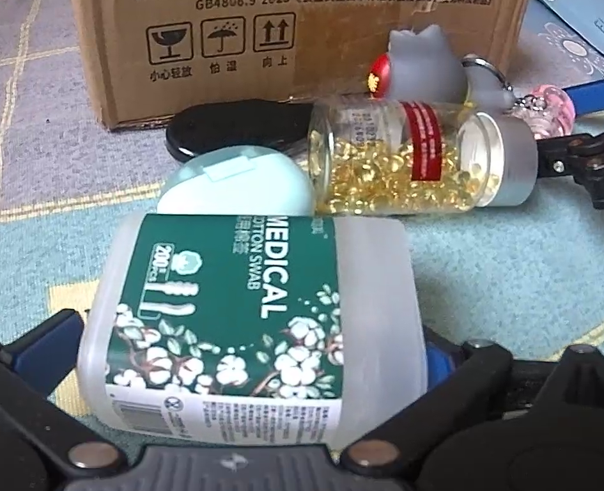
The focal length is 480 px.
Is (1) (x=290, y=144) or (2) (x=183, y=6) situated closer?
(2) (x=183, y=6)

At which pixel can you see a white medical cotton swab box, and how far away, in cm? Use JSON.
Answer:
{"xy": [252, 314], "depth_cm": 11.1}

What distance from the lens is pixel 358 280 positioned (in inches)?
4.78

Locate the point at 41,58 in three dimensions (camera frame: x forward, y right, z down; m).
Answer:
(0.258, -0.167, -0.120)

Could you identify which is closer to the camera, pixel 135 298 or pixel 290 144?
pixel 135 298

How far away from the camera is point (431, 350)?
0.11 meters

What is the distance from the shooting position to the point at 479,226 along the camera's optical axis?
0.20m

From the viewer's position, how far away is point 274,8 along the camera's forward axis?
19.4 cm

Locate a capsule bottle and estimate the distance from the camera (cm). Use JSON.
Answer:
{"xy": [418, 167], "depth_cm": 17.2}

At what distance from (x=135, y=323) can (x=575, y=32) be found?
853mm

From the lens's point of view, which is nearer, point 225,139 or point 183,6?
point 183,6

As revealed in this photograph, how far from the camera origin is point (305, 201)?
6.81 inches

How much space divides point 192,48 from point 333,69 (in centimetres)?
7.4

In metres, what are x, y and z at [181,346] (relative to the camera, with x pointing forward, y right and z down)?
(0.104, -0.027, 0.023)

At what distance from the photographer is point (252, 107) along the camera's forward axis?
21.9 centimetres

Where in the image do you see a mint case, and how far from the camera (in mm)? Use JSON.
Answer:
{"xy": [232, 180], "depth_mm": 171}

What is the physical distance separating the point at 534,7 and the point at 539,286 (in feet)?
2.49

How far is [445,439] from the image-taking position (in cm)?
7.1

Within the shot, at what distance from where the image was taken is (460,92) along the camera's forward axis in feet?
0.70

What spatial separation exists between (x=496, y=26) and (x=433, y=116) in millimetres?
123
